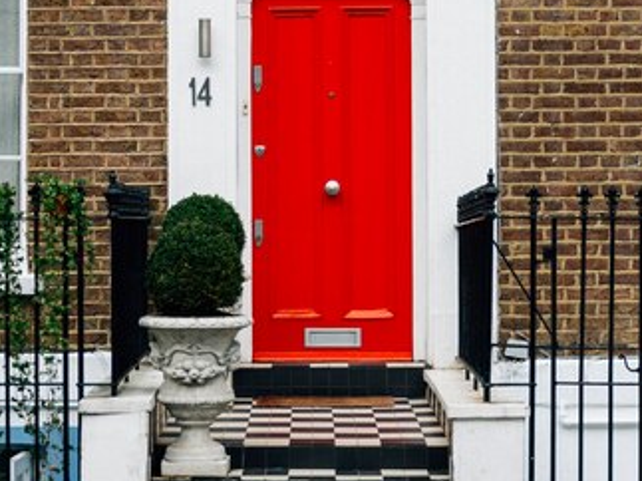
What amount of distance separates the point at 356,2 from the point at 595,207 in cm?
185

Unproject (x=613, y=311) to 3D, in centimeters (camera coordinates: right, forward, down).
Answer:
(154, 966, 37)

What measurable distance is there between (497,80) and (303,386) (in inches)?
82.1

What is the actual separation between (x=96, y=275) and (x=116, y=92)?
1053 mm

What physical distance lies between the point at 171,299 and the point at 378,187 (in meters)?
2.48

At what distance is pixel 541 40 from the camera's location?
10.5 m

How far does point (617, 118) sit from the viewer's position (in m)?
10.5

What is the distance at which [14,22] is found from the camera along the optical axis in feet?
35.0

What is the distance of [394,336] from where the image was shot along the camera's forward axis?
1080 cm

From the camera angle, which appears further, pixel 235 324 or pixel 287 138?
pixel 287 138

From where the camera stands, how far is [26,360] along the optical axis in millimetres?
9945

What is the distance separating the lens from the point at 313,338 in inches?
424

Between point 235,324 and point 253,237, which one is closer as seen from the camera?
point 235,324

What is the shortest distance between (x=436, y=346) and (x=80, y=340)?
2.69 metres

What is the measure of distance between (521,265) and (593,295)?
17.4 inches

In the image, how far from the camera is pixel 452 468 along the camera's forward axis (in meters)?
8.54

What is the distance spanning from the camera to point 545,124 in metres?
10.5

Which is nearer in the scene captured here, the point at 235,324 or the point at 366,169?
the point at 235,324

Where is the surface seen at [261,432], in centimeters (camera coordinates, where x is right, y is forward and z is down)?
(-31, 942, 98)

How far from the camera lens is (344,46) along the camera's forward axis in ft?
35.2

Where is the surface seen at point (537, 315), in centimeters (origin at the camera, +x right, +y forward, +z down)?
(122, 1032, 42)
